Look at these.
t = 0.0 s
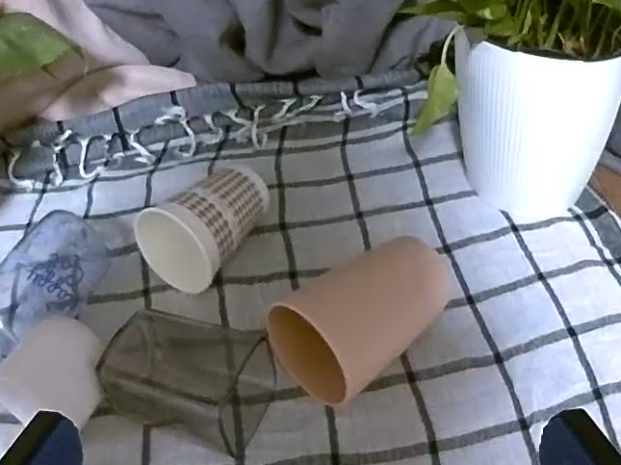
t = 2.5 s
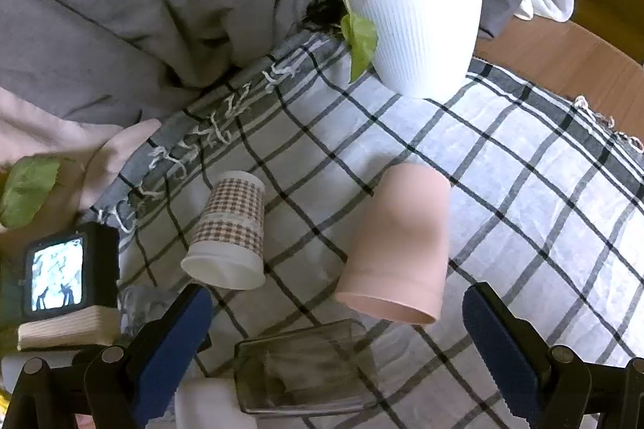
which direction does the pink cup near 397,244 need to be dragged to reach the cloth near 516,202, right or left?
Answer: right
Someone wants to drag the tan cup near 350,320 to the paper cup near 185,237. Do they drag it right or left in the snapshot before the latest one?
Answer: left
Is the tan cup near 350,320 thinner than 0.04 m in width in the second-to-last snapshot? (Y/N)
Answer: N
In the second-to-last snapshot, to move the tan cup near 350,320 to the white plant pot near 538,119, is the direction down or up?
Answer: up
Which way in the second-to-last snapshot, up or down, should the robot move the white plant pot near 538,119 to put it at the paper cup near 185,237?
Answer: down
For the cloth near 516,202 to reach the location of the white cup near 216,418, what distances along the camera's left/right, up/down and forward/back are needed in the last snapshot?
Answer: 0.242 m left, 0.154 m down, 0.071 m back
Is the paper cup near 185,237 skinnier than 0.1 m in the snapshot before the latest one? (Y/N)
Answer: Y
